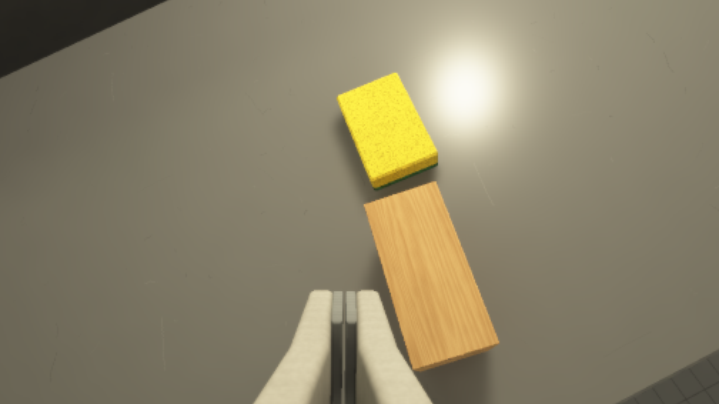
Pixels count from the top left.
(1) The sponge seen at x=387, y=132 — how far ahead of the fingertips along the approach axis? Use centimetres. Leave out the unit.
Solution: 29.4
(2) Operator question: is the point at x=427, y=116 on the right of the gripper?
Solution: yes
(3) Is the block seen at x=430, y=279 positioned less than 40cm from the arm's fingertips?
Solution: yes
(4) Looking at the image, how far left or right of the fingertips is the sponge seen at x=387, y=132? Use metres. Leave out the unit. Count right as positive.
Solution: +0.038
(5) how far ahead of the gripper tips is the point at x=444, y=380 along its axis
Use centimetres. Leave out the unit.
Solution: 20.3
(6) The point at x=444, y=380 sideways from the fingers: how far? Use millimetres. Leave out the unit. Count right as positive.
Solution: +73
